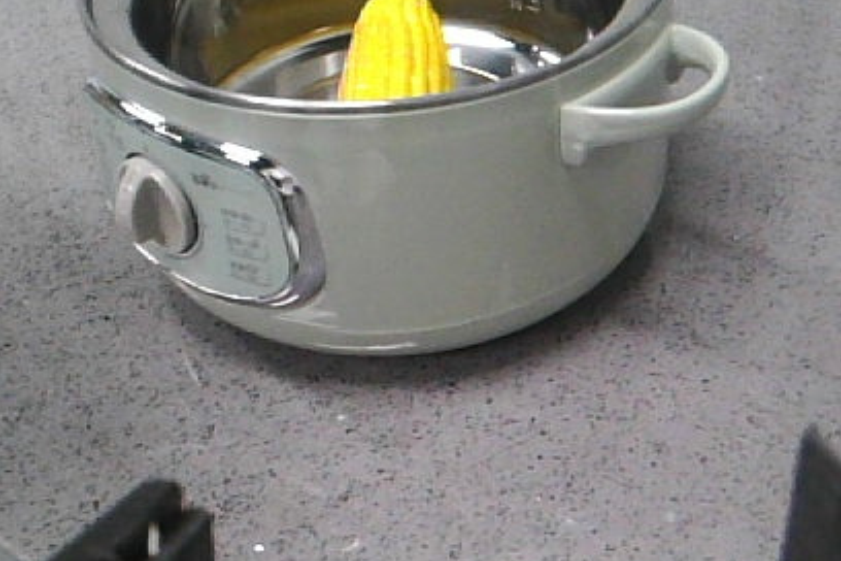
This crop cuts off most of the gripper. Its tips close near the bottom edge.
What's the camera depth reading for the pot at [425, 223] in inches? Tell me briefly.
Answer:
Close to 14.0 inches.
left/right + up/down from the gripper axis to the corn at [398, 48]
Answer in inches. Answer in a sentence.
Answer:
Translate 1.5 inches left and 0.2 inches up.
Which way must you shift to be aligned with the pot: left or right? Tell me briefly.
Answer:
Hmm, left.
Along the approach vector, what's the offset from the TCP to the corn at [398, 48] in inches? Tell me briefly.
Answer:
Around 13.5 inches forward.
